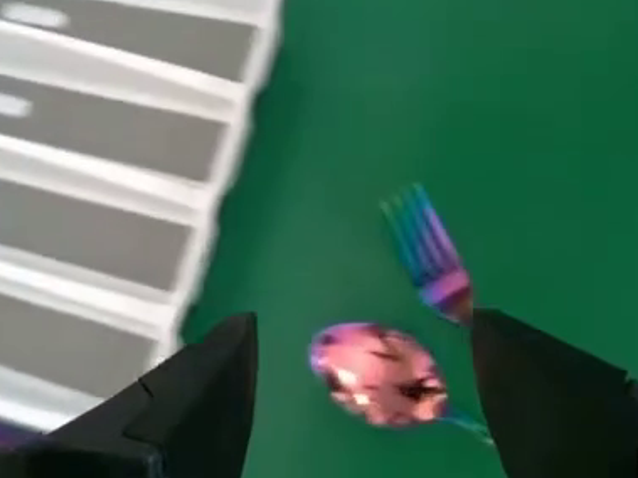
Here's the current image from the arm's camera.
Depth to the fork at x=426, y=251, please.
Depth: 27 cm.

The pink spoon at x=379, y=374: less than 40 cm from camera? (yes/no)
Yes

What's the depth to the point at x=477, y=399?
I'd estimate 26 cm.

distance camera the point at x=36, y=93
That's 32 cm.

